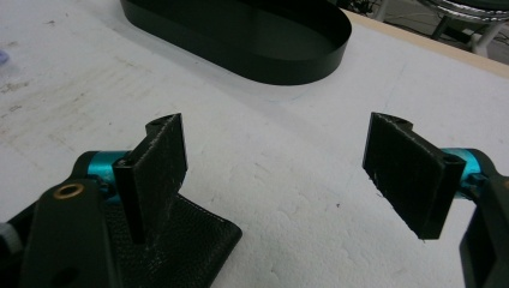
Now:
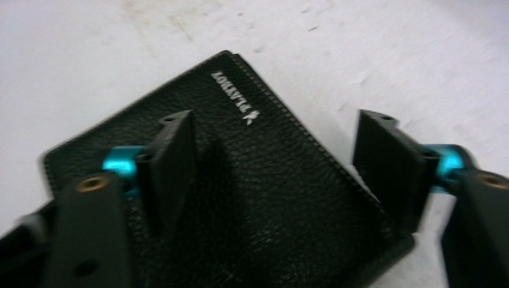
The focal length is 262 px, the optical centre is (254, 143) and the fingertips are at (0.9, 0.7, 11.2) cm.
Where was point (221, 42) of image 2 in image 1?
[99, 147]
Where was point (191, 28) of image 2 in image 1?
[71, 141]
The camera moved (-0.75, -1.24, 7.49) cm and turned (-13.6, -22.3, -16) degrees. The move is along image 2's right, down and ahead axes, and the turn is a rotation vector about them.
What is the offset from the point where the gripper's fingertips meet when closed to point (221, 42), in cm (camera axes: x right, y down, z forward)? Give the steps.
Same point in image 1: (99, 147)
Lens distortion: small
With the camera's turn undone = (99, 147) rotated by (13.6, 22.3, 16) degrees = (224, 62)
Disparity in y = 62 - 42 = 20 px
Pixels from centre = 62 - 143 = -81 px
Depth = (focal length · move down - pixels from centre · move ahead) / disparity = (262 · (-1.24) - (-81) · 7.49) / 20 = (-324.88 - (-606.69)) / 20 = 281.81 / 20 = 14.1 cm
Right of the camera = (x - centre x) · depth / focal length = (221 - 254) · 14.1 / 262 = -1.8 cm
Down from the camera = (y - centre y) · depth / focal length = (42 - 143) · 14.1 / 262 = -5.4 cm
From the fingertips = (right, down, depth) - fingertips = (-1.8, -5.4, 14.1) - (0.9, 0.7, 11.2) = (-2.7, -6.1, 2.9) cm
Between the fingers? no
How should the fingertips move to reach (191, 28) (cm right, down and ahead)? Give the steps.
Same point in image 1: (71, 141)
Lens distortion: small
With the camera's turn undone = (71, 141) rotated by (13.6, 22.3, 16) degrees = (204, 51)
Disparity in y = 51 - 28 = 23 px
Pixels from centre = 51 - 143 = -92 px
Depth = (focal length · move down - pixels from centre · move ahead) / disparity = (262 · (-1.24) - (-92) · 7.49) / 23 = (-324.88 - (-689.08)) / 23 = 364.2 / 23 = 15.8 cm
Right of the camera = (x - centre x) · depth / focal length = (191 - 254) · 15.8 / 262 = -3.8 cm
Down from the camera = (y - centre y) · depth / focal length = (28 - 143) · 15.8 / 262 = -6.9 cm
From the fingertips = (right, down, depth) - fingertips = (-3.8, -6.9, 15.8) - (0.9, 0.7, 11.2) = (-4.7, -7.6, 4.6) cm
Between the fingers? no
